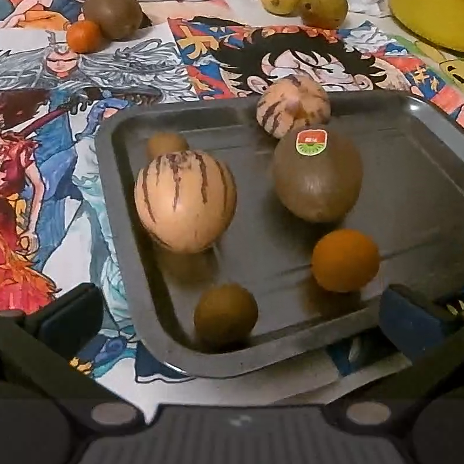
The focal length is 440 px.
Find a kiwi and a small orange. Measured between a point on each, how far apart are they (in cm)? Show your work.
Kiwi: pixel (108, 6), depth ≈ 37.8 cm
Small orange: pixel (346, 258), depth ≈ 21.1 cm
Gap in the image plane ≈ 27.3 cm
Depth gap = 37.8 - 21.1 = 16.7 cm
Distance = √(gap in the image plane² + depth gap²) = √(27.3² + 16.7²) = 32.0 cm
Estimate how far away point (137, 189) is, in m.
0.218
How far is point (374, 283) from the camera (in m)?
0.241
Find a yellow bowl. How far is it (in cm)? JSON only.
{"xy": [457, 20], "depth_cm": 48.4}
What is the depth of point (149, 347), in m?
0.176
